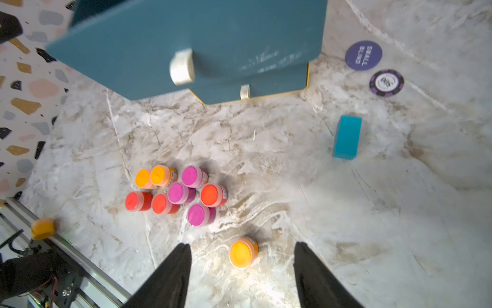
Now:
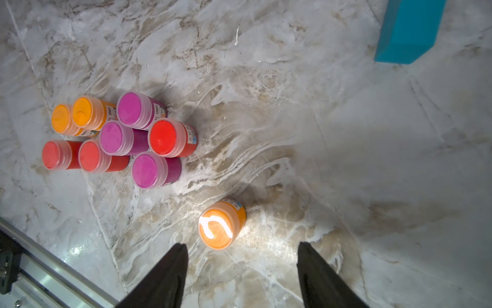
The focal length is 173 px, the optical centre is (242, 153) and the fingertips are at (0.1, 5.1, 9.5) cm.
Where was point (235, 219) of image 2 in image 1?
[252, 250]
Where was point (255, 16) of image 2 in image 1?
[265, 125]
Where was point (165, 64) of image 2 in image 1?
[209, 147]
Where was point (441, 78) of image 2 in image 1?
[369, 169]
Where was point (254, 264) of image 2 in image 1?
[263, 286]
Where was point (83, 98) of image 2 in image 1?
[159, 167]
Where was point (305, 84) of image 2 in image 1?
[294, 166]
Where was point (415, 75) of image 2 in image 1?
[355, 166]
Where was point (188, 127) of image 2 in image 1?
[223, 188]
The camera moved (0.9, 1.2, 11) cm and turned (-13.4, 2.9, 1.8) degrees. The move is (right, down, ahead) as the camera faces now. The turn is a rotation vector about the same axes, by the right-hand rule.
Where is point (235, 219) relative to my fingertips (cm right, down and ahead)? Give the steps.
Match in image 1: (252, 250)
Lens distortion: small, but non-square pixels can throw off triangulation
Estimated depth ≈ 14.2 cm
Right of the camera ≈ -0.5 cm
Down from the camera ≈ 5.1 cm
Offset = (right, down, depth) - fingertips = (-0.5, 5.1, 14.2) - (0.1, 5.1, 9.5) = (-0.6, 0.0, 4.7) cm
Between the fingers? no
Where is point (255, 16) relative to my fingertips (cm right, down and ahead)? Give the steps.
Match in image 1: (265, 125)
Lens distortion: small, but non-square pixels can throw off triangulation
Estimated depth ≈ 16.9 cm
Right of the camera ≈ 1.3 cm
Down from the camera ≈ -12.4 cm
Offset = (right, down, depth) - fingertips = (1.3, -12.4, 16.9) - (0.1, 5.1, 9.5) = (1.2, -17.5, 7.4) cm
Between the fingers? no
